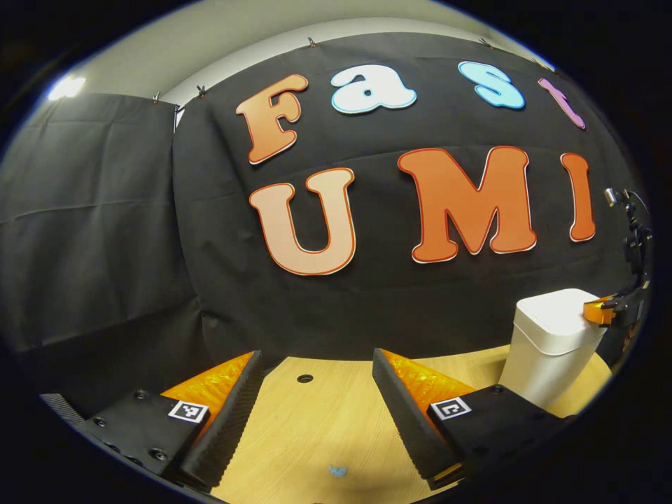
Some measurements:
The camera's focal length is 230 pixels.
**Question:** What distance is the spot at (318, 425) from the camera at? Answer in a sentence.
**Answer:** The spot at (318, 425) is at a depth of 333 mm.

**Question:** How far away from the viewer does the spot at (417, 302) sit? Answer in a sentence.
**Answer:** The camera is separated from the spot at (417, 302) by 504 mm.

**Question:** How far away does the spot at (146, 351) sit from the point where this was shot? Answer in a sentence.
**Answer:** The range from the camera to the spot at (146, 351) is 376 mm.

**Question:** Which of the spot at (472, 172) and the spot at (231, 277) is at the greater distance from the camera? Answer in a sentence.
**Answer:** Depth comparison of the spot at (472, 172) and the spot at (231, 277): the farther is the spot at (231, 277).

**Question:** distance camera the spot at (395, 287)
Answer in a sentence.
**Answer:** The distance from the camera to the spot at (395, 287) is 514 mm.

